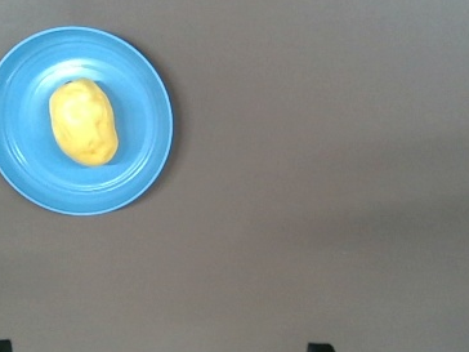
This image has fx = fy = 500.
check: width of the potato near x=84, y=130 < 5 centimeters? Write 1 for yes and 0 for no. 0
